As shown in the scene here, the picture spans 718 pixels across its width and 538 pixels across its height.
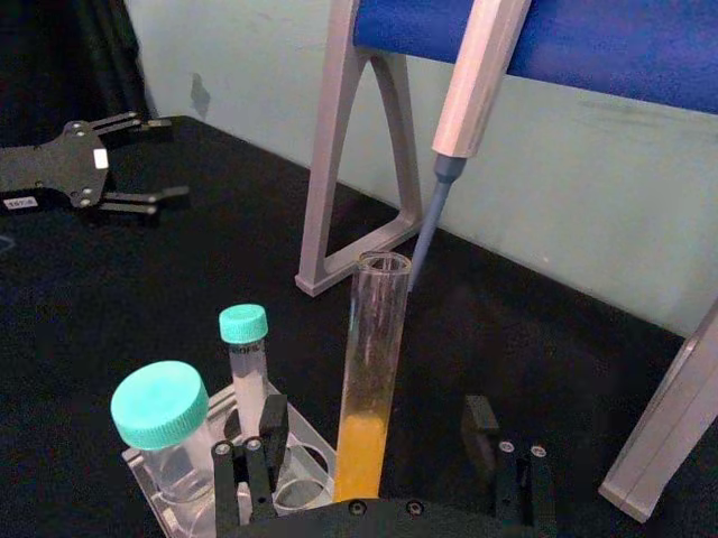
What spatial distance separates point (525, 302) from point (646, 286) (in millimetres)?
96

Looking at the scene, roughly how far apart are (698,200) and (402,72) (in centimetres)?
23.8

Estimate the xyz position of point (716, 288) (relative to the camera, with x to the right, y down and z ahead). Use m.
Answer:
(0.270, 0.014, 0.328)

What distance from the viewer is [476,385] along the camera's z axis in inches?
12.69

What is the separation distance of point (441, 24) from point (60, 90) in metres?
0.833

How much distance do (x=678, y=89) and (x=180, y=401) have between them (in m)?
0.244

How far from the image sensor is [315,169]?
1.174ft

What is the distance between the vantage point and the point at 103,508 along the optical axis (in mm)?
254

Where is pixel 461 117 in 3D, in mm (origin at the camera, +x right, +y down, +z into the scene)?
(56, -81, 234)

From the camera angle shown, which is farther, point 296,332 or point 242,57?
point 242,57

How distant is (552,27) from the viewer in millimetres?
217

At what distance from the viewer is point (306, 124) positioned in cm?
58.8

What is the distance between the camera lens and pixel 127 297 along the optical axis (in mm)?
405

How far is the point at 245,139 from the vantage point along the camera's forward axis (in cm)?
70.8

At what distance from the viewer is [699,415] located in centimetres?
21.0

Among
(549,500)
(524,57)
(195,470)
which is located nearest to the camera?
(549,500)

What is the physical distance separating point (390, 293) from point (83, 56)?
0.924m

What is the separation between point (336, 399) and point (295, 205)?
28.6cm

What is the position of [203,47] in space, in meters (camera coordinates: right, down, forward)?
(-0.235, -0.342, 0.675)

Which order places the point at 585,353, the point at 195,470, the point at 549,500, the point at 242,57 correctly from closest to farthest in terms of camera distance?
1. the point at 549,500
2. the point at 195,470
3. the point at 585,353
4. the point at 242,57

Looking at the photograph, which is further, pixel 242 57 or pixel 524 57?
pixel 242 57

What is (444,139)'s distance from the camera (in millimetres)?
241
